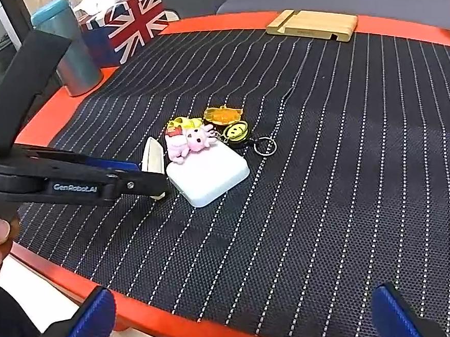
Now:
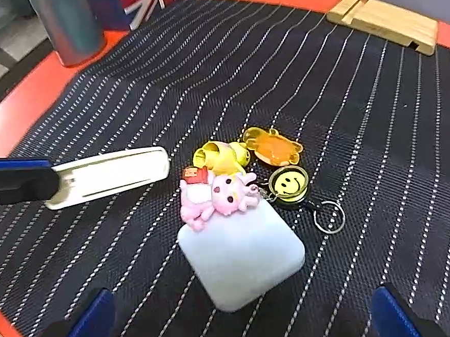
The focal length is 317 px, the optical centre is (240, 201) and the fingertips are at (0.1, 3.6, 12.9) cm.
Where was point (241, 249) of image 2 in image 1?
[207, 168]
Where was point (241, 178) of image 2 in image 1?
[204, 128]
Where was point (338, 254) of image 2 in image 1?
[274, 167]
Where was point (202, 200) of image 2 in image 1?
[180, 144]
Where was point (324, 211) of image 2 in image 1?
[261, 143]
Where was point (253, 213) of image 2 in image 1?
[214, 149]
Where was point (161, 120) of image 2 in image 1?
[150, 116]
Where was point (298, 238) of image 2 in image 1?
[244, 160]
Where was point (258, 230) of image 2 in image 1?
[217, 157]
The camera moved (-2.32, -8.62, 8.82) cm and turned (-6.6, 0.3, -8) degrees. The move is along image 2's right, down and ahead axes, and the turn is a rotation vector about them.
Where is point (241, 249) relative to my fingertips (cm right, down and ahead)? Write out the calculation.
Same point in image 1: (207, 168)
Lens distortion: small
With the camera's turn undone = (207, 168) rotated by (6.6, -0.3, 8) degrees = (212, 126)
Shift in y = 126 − 249 = -123 px
Pixels from centre = 126 − 201 = -75 px
Depth = (focal length × move down − pixels from centre × move ahead) ÷ shift = (317 × (-8.62) − (-75) × 8.82) ÷ (-123) = (-2732.54 − (-661.5)) ÷ (-123) = -2071.04 ÷ (-123) = 16.8 cm
Right of the camera = (x − centre x) × depth ÷ focal length = (241 − 240) × 16.8 ÷ 317 = 0.1 cm
Down from the camera = (y − centre y) × depth ÷ focal length = (249 − 201) × 16.8 ÷ 317 = 2.5 cm
Offset = (right, down, depth) − fingertips = (0.1, 2.5, 16.8) − (0.1, 3.6, 12.9) = (0.0, -1.1, 3.9) cm
Between the fingers? no
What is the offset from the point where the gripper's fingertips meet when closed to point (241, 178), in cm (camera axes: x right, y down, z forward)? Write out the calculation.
Same point in image 1: (204, 128)
Lens distortion: small
With the camera's turn undone = (204, 128) rotated by (6.6, -0.3, 8) degrees = (215, 84)
Shift in y = 84 − 178 = -94 px
Pixels from centre = 84 − 201 = -117 px
Depth = (focal length × move down − pixels from centre × move ahead) ÷ shift = (317 × (-8.62) − (-117) × 8.82) ÷ (-94) = (-2732.54 − (-1031.94)) ÷ (-94) = -1700.6 ÷ (-94) = 18.1 cm
Right of the camera = (x − centre x) × depth ÷ focal length = (241 − 240) × 18.1 ÷ 317 = 0.1 cm
Down from the camera = (y − centre y) × depth ÷ focal length = (178 − 201) × 18.1 ÷ 317 = -1.3 cm
Offset = (right, down, depth) − fingertips = (0.1, -1.3, 18.1) − (0.1, 3.6, 12.9) = (0.0, -4.9, 5.2) cm
Between the fingers? no
